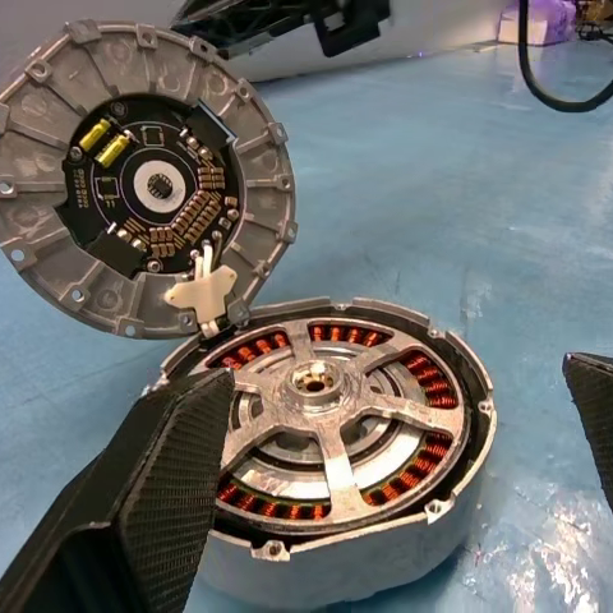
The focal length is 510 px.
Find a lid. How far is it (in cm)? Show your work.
Location: (134, 166)
Edges: (35, 289), (243, 80)
Apparent span = √((243 - 35)² + (289 - 80)²) = 295 px
Actual span ≈ 8.8 cm
Distance from the camera = focal length · actual span / apparent span = 510 · 8.8 / 295 = 15.2 cm
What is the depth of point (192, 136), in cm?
15.6
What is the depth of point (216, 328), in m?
0.158
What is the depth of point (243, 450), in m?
0.122
